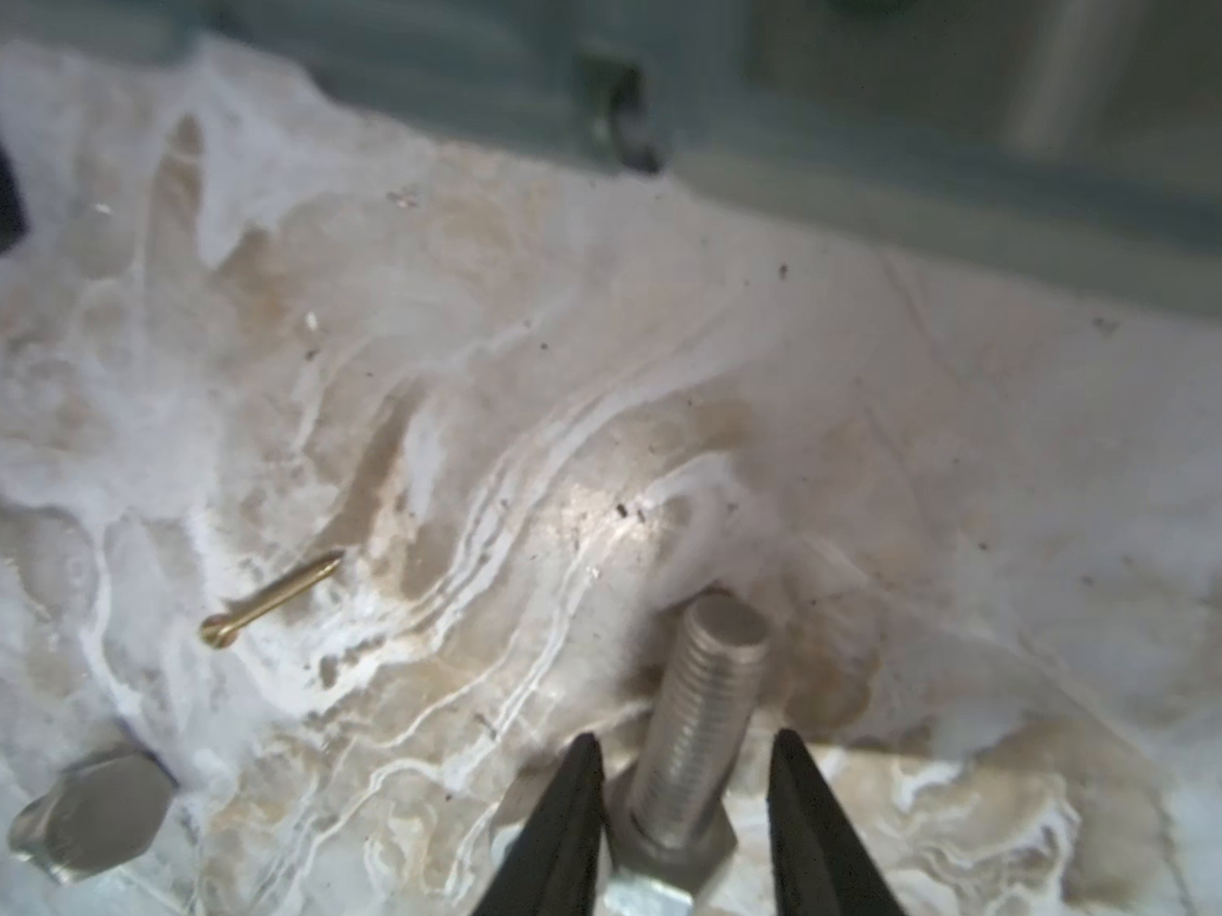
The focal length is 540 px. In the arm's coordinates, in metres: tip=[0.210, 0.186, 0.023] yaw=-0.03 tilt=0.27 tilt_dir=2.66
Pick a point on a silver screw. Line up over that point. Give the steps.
Silver screw: pixel (701, 728)
Spot straight below the gripper: (683, 763)
Error right in the picture ≈ 0.004 m
Error up in the picture ≈ 0.012 m
Picture right, in the arm's axes = (cos(yaw), sin(yaw)) = (cos(-0.03), sin(-0.03)) = (1.000, -0.030)
Picture up, in the arm's axes = (-sin(yaw), cos(yaw)) = (0.030, 1.000)
Move = error right × picture right + error up × picture up = 0.004 × (1.000, -0.030) + 0.012 × (0.030, 1.000) = (0.004, 0.012) m
Target = tip + move = (0.210, 0.186) + (0.004, 0.012) = (0.214, 0.198) m
Length of the move = √(0.004² + 0.012²) = 0.013 m
Already lined up (within 0.02 m)? 0.013 < 0.02, so yes
